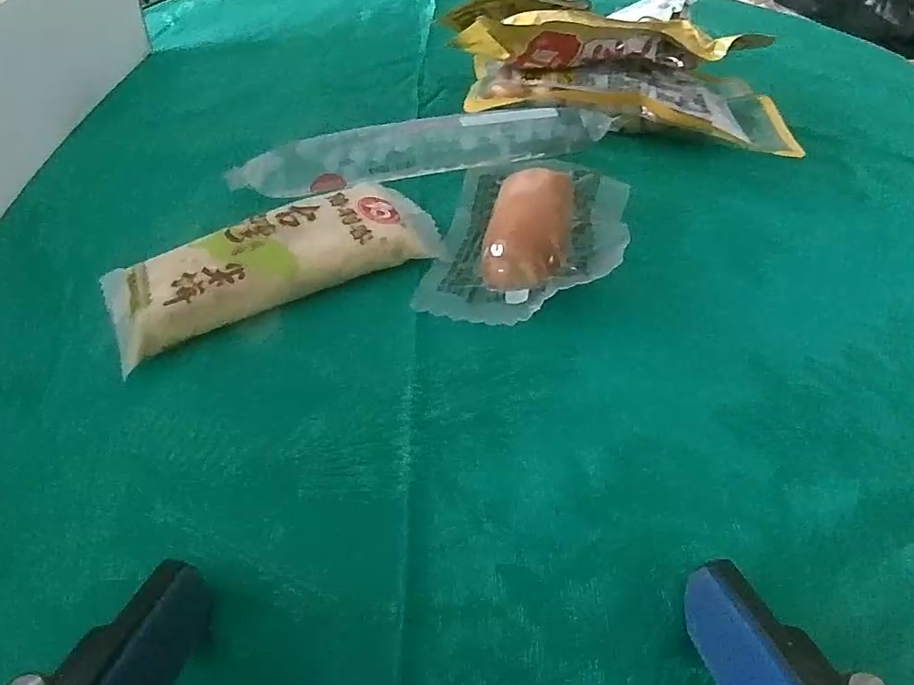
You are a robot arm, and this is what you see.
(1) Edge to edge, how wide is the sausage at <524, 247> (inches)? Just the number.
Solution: 0.9
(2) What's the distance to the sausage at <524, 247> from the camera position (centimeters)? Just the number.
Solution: 14.8
